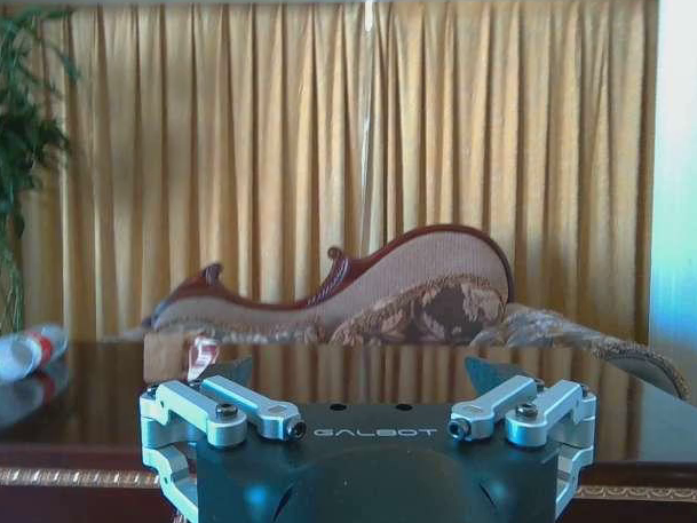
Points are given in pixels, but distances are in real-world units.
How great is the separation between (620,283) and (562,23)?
1526 millimetres

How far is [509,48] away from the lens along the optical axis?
256.3 cm

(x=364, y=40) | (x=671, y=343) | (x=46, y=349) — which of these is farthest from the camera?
(x=364, y=40)

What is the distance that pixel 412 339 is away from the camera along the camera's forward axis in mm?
1766

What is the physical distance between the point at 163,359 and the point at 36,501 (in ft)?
0.745

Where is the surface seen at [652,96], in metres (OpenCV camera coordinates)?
(1.713, -0.929, 2.536)

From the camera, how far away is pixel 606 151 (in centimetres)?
258.9

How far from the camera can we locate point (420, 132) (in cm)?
259.5

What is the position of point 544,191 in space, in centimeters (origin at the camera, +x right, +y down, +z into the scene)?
(112.7, -40.3, 259.6)

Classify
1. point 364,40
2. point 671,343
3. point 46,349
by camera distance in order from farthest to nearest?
point 364,40
point 671,343
point 46,349

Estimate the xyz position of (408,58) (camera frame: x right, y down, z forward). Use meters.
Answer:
(0.341, -1.162, 2.564)

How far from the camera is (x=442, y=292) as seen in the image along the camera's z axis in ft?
5.878

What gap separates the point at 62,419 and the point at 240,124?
227.9 cm

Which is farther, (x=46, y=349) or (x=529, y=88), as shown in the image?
(x=529, y=88)

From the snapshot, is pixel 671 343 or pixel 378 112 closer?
pixel 671 343

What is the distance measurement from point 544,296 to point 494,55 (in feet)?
4.661

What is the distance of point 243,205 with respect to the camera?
2.579 metres

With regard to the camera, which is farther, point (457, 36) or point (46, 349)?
point (457, 36)

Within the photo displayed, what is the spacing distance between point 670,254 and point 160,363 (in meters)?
2.254

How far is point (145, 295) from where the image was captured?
2.632m

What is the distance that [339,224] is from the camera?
100.56 inches

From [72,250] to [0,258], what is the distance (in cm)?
65.4

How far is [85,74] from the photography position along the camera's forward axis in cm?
253.1
